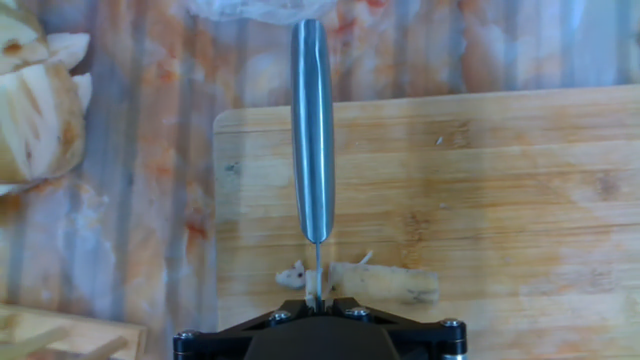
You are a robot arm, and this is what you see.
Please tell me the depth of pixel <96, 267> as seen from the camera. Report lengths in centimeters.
approximately 33.4 cm

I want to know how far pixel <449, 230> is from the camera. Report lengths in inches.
approximately 12.0 in

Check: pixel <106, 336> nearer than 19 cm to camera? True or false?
false

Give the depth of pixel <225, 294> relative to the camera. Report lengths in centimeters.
approximately 31.0 cm

